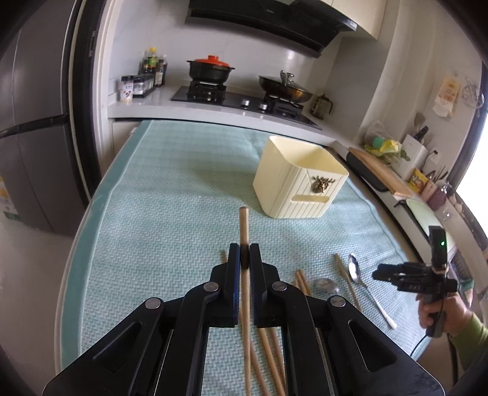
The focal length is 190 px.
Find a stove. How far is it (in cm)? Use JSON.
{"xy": [244, 100], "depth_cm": 76.1}
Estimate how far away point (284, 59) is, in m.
0.981
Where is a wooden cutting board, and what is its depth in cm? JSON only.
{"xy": [381, 170], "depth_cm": 63.6}
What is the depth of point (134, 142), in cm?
46.8
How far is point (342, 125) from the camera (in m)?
1.019
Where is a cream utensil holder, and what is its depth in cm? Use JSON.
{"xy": [300, 180], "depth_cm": 31.5}
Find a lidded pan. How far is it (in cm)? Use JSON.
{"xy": [285, 86], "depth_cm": 77.5}
